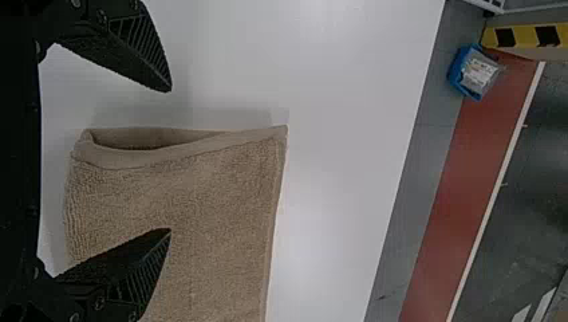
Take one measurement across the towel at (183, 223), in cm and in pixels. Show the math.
Real size ≈ 17.0 cm
Edge pixels: (64, 223), (273, 223)
Size in pixels = 273 - 64 = 209 px
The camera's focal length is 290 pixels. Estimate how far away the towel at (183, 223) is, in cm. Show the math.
Depth = focal length * real size / size in pixels = 290 * 17.0 / 209 = 23.6 cm
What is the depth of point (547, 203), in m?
3.298
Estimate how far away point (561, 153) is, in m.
3.020
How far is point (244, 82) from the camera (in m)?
0.235
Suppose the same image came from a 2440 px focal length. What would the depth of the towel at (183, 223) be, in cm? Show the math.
Depth = focal length * real size / size in pixels = 2440 * 17.0 / 209 = 198.5 cm
